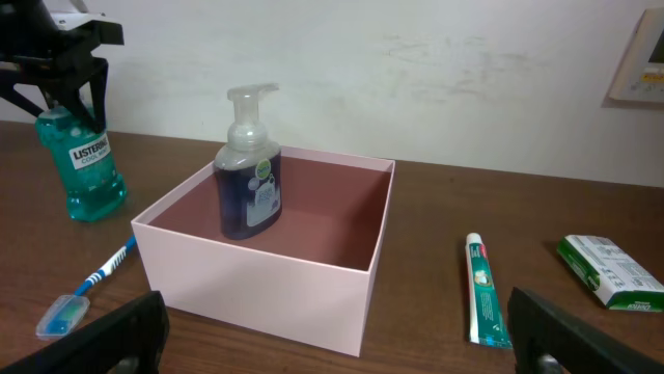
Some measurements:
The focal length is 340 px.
Input: Nudge the toothpaste tube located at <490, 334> a little leftward in the picture: are the green packet located at <624, 285> and the toothpaste tube then closer together or further apart?
Output: further apart
Input: After a 90-degree counterclockwise rotation of the image, is the toothpaste tube positioned below or above the green packet located at <624, 285>?
Output: below
Input: To approach the teal Listerine mouthwash bottle located at <79, 147>, should a gripper at the image's centre head left or right in the picture?
Output: left
Input: If someone looks at this photo as it is, which side, left or right, should they search for the teal Listerine mouthwash bottle located at <79, 147>?
Output: left
